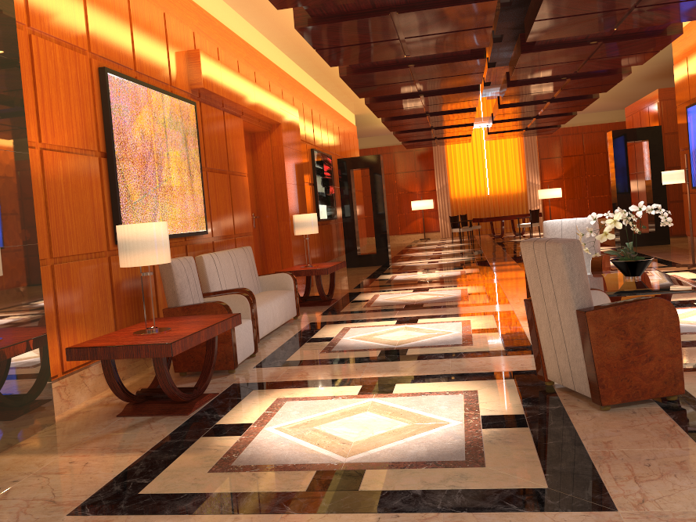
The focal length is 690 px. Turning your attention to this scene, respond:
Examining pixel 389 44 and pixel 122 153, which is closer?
pixel 122 153

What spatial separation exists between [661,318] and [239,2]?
724 cm

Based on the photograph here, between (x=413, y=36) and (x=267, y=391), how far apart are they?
5104mm

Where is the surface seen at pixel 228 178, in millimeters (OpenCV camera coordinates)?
(-1494, -1035, 8583)

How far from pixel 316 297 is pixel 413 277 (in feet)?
10.2

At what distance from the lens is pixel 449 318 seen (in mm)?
7544

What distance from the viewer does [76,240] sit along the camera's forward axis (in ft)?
16.7

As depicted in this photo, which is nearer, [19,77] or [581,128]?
[19,77]

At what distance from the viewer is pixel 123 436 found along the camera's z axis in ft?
13.7

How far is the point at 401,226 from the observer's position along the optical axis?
27.1 m

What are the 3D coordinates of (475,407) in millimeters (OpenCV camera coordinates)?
(757, 869, 4180)

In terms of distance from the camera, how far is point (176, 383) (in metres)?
5.47

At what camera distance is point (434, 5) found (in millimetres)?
7208

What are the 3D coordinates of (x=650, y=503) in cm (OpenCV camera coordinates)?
(116, 93, 273)

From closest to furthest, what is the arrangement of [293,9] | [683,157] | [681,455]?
[681,455] → [293,9] → [683,157]

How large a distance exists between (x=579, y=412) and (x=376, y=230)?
38.8 feet

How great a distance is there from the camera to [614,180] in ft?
48.6

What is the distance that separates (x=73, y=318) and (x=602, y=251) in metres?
11.8

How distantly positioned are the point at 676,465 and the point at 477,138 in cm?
2416

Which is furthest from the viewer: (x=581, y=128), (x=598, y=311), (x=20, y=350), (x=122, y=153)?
(x=581, y=128)

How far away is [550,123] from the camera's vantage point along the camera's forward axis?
19.6 meters

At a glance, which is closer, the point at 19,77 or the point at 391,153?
the point at 19,77

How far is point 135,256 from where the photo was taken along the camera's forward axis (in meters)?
4.47
